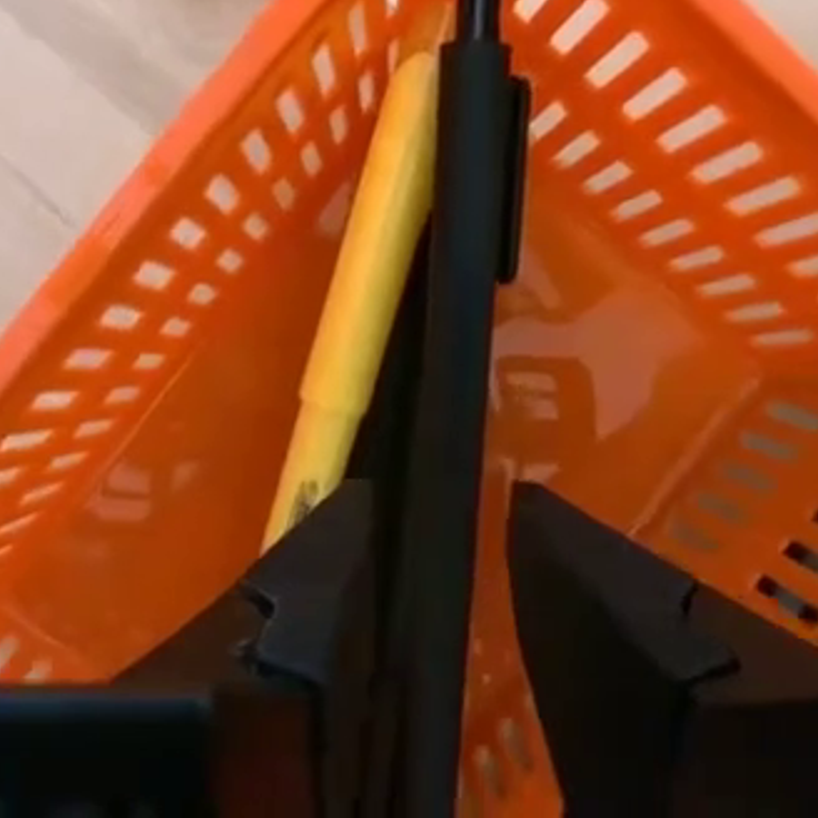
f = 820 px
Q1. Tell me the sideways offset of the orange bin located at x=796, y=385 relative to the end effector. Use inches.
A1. Right: 2.5in

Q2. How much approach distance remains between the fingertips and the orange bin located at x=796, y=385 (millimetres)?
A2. Approximately 36mm

